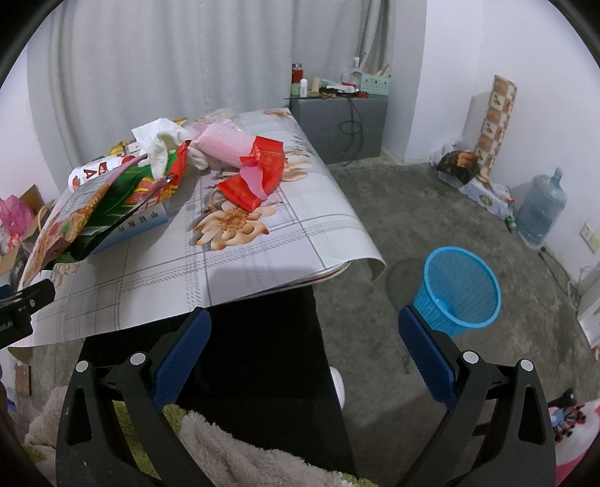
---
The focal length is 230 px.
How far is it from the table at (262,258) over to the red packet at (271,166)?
5.2 inches.

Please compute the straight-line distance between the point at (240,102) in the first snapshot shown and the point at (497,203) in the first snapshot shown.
60.4 inches.

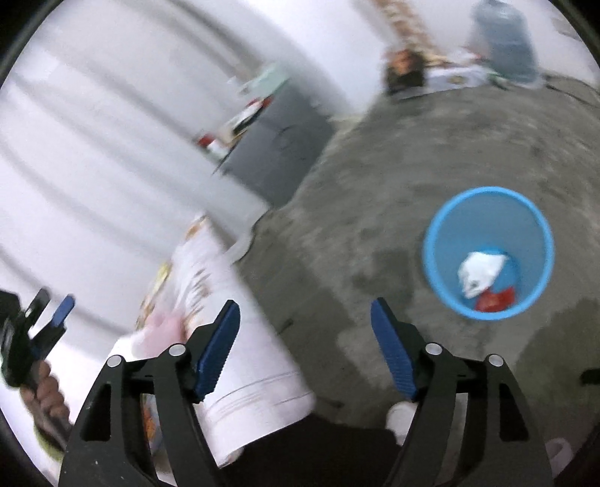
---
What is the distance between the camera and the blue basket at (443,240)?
16.2 inches.

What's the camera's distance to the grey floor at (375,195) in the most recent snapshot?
32.7 inches.

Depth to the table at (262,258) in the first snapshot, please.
8.1 inches.

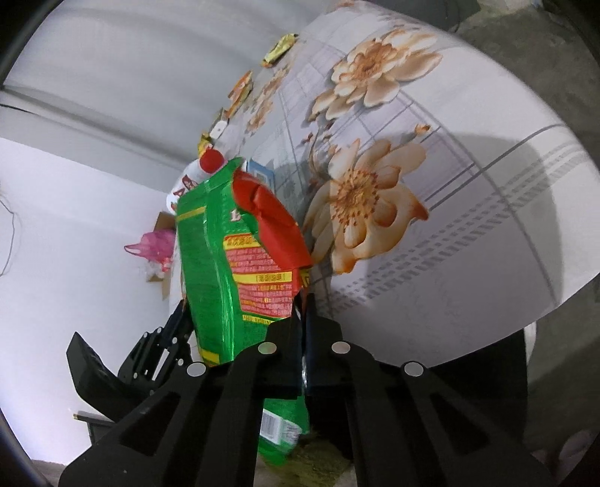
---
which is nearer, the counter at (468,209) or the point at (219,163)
The counter at (468,209).

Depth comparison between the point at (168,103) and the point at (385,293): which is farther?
The point at (168,103).

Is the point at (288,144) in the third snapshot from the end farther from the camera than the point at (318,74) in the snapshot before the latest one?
No.

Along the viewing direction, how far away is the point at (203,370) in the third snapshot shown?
2.5 inches.

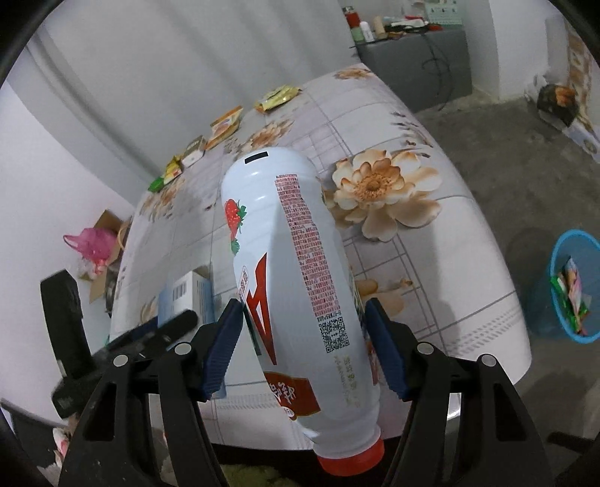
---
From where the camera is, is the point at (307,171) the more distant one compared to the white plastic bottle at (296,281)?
Yes.

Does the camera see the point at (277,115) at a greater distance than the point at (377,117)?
Yes.

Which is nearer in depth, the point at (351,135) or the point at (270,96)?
The point at (351,135).

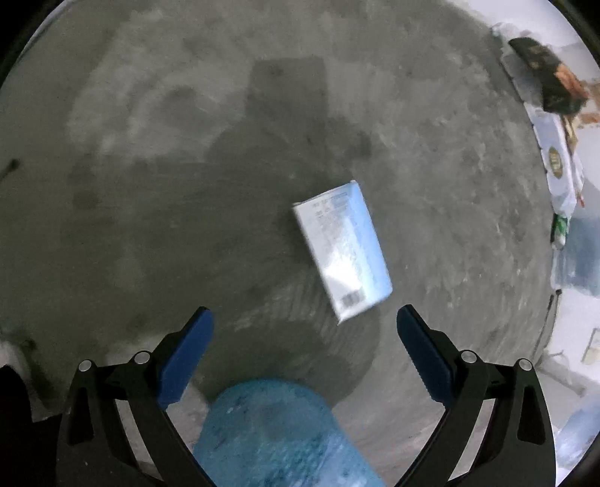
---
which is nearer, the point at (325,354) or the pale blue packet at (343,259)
The pale blue packet at (343,259).

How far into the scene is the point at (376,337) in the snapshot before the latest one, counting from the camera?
3.6 inches.

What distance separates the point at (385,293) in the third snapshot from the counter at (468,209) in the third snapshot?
2.2 inches.

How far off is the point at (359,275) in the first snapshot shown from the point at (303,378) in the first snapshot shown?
23.7 inches.

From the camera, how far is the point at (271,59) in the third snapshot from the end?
12.8 inches.

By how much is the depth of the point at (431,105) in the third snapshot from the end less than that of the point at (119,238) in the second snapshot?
32.3 inches.

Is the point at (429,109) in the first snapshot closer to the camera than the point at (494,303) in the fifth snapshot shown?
No.

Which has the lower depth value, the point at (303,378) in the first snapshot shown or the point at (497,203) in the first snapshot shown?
The point at (303,378) in the first snapshot shown.

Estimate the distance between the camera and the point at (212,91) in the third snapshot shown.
33.7 inches.

